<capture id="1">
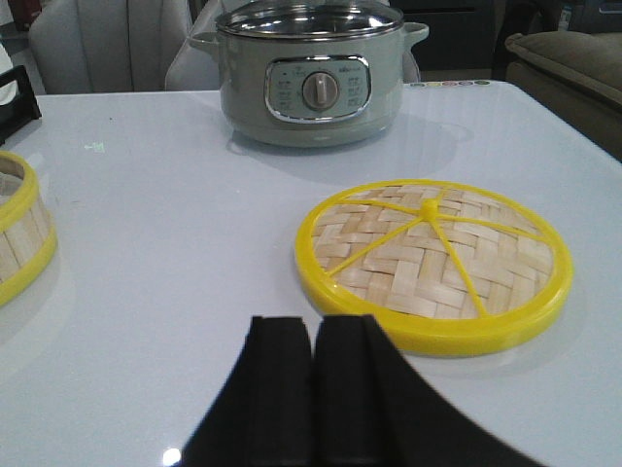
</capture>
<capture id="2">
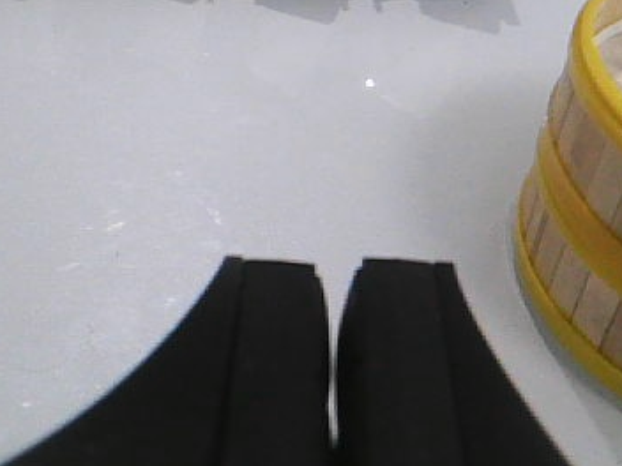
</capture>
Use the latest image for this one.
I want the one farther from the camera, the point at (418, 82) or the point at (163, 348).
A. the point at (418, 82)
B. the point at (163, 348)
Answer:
A
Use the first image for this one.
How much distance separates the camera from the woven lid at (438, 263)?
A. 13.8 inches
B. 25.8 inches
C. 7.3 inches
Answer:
A
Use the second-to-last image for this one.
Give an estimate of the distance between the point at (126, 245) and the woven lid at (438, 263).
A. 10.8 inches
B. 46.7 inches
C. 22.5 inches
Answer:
A
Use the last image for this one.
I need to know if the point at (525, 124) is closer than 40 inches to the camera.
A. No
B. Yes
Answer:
B
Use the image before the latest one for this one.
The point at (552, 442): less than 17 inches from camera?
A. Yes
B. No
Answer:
A
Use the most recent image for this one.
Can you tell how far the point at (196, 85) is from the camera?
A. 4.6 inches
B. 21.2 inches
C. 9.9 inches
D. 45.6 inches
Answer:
B
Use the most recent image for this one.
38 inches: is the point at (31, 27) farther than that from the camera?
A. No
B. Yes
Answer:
A
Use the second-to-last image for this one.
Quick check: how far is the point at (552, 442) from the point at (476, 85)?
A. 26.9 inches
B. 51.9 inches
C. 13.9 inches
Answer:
A
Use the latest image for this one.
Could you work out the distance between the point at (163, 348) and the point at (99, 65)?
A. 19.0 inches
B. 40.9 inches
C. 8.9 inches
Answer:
A
